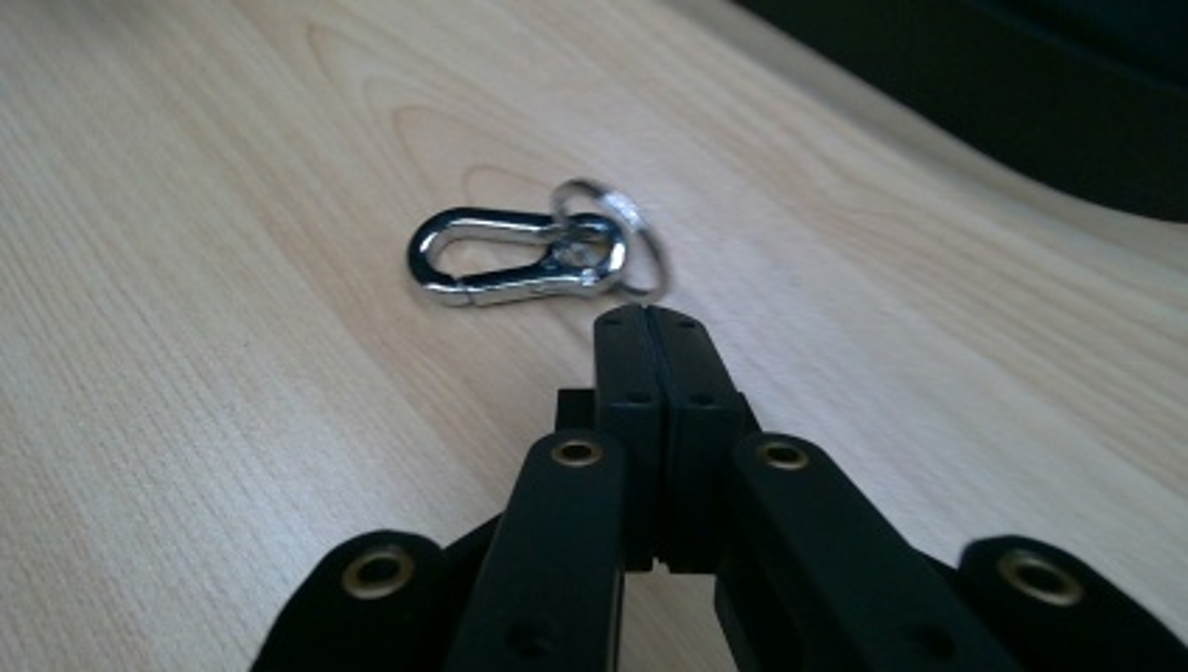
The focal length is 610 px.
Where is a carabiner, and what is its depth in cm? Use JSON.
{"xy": [578, 267], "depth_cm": 13.1}
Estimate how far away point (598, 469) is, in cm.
6.9
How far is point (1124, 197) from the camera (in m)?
0.134
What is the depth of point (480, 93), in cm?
16.0
